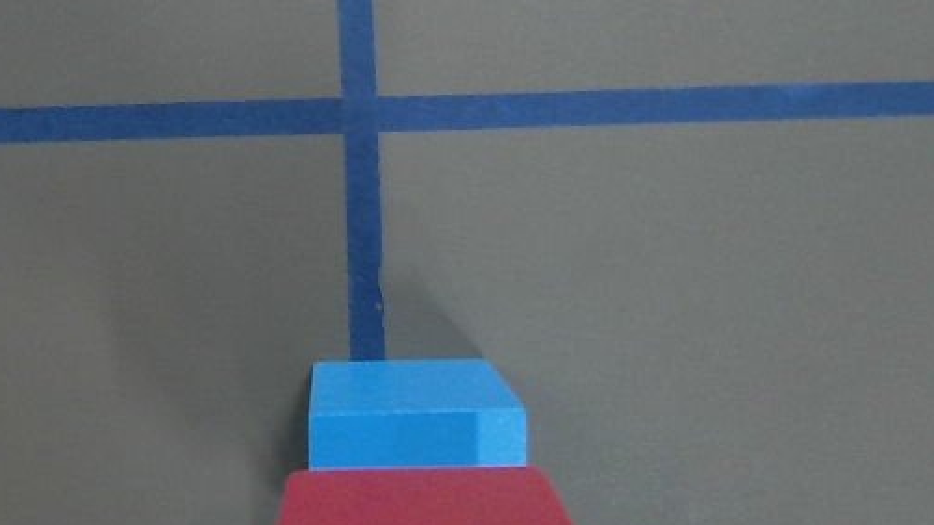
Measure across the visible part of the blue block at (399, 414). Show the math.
True span ≈ 4.9 cm
Edge pixels: (309, 416), (526, 412)
Span in pixels = √((526 − 309)² + (416 − 412)²) = 217 px
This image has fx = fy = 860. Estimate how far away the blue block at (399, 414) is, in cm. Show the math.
Distance = focal length × true span / span in pixels = 860 × 4.9 / 217 = 19.4 cm
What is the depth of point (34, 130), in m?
0.24
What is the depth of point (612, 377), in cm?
24.6
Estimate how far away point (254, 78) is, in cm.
24.4
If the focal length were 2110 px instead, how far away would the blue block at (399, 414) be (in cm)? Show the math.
Distance = focal length × true span / span in pixels = 2110 × 4.9 / 217 = 47.6 cm
